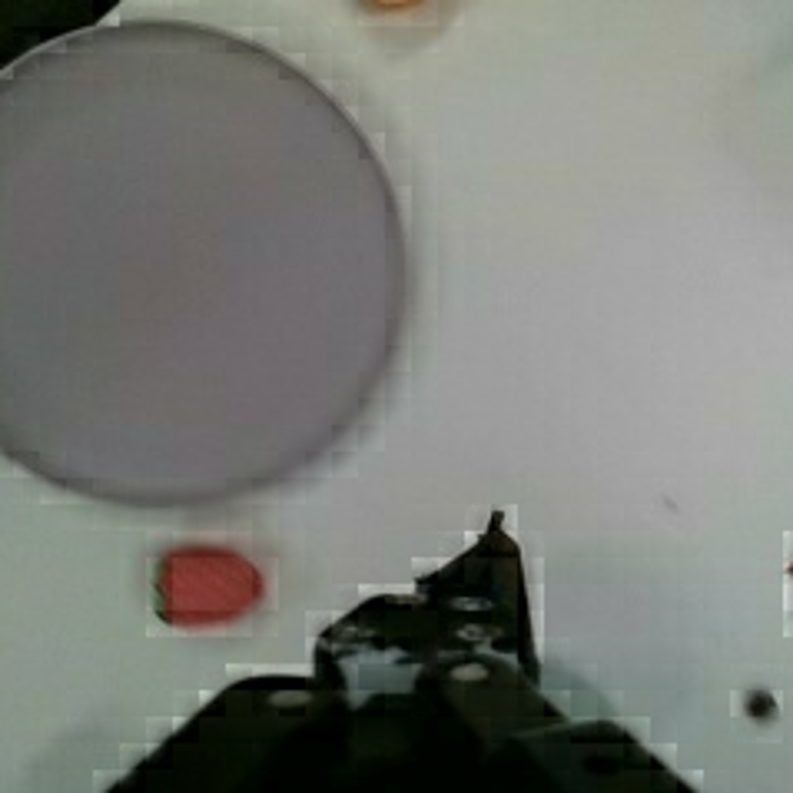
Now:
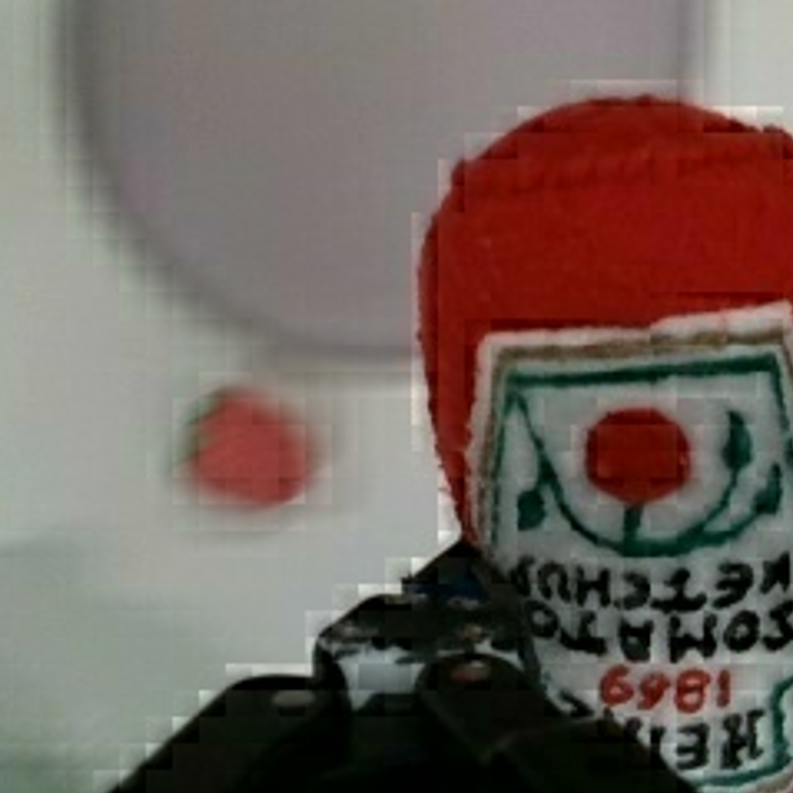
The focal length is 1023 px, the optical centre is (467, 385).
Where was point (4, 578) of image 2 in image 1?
[350, 583]
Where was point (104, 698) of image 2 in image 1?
hidden
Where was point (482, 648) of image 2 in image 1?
on the gripper
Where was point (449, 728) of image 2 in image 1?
on the gripper
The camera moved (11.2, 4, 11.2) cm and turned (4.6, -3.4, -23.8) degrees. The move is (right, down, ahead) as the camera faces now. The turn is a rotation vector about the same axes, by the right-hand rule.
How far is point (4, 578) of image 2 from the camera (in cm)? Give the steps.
In image 1: (350, 583)
Lens distortion: small
Without the rotation = (350, 583) rotated by (-4.6, 3.4, 23.8) degrees = (321, 613)
Shift in x = 321 - 4 = 317 px
Pixels from centre = 321 - 467 = -146 px
Depth = (focal length * move right - pixels from centre * move ahead) / shift = (1023 * 11.2 - (-146) * 11.2) / 317 = (11457.6 - (-1635.2)) / 317 = 13092.8 / 317 = 41.3 cm
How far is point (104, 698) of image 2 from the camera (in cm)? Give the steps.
In image 1: hidden, so can't triangulate
Depth ~ 40.7 cm
